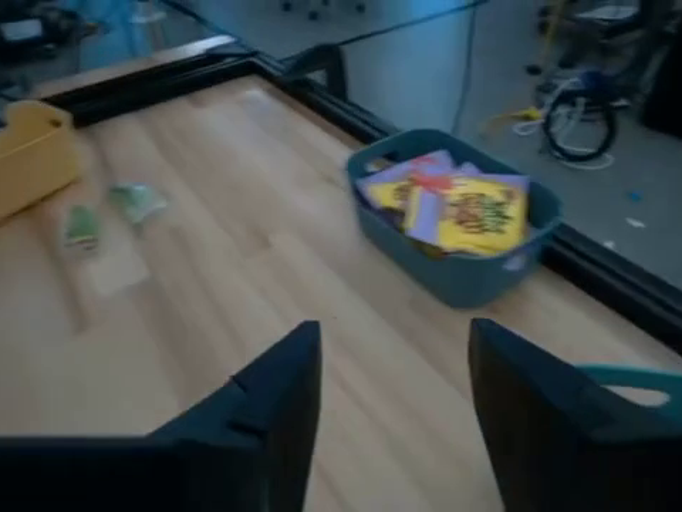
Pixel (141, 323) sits 0.333 m from the camera.
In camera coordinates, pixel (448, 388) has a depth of 0.284 m.
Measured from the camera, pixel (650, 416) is 0.061 m away.
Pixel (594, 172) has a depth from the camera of 1.866 m.
